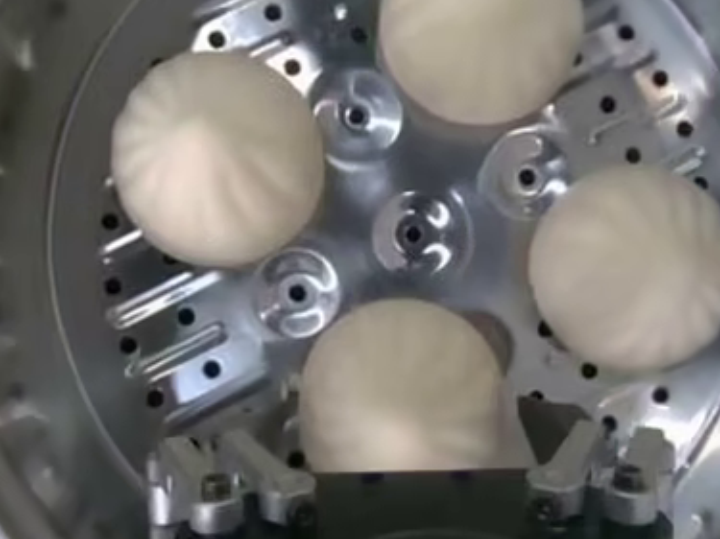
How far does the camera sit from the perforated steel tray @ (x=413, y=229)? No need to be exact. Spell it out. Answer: Two hundred forty-nine millimetres
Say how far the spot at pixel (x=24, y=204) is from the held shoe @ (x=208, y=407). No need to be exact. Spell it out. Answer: Not found
